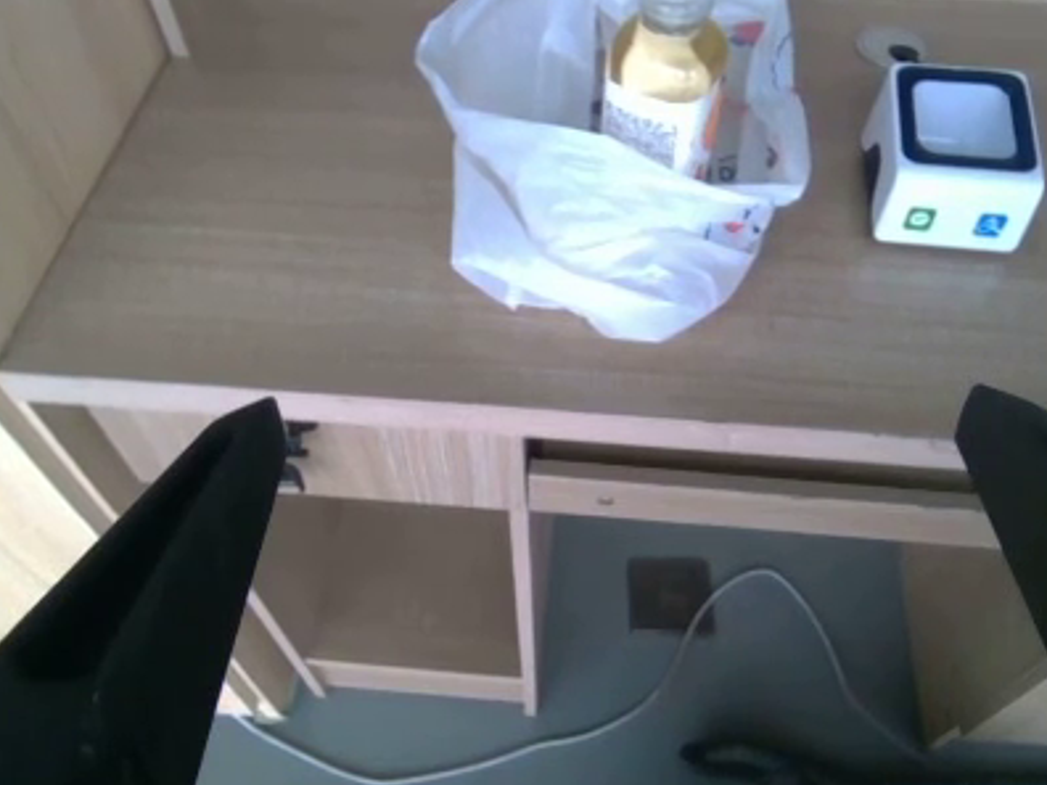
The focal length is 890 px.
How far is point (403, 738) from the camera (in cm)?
110.8
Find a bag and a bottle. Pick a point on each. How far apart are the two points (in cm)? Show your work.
Bag: pixel (604, 236), depth ≈ 49.6 cm
Bottle: pixel (670, 56), depth ≈ 46.5 cm
Difference across the image ≈ 9.4 cm
Depth difference = 49.6 - 46.5 = 3.1 cm
Straight-line distance = √(difference across the image² + depth difference²) = √(9.4² + 3.1²) = 9.9 cm
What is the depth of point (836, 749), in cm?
109.7
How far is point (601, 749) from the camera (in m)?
1.097
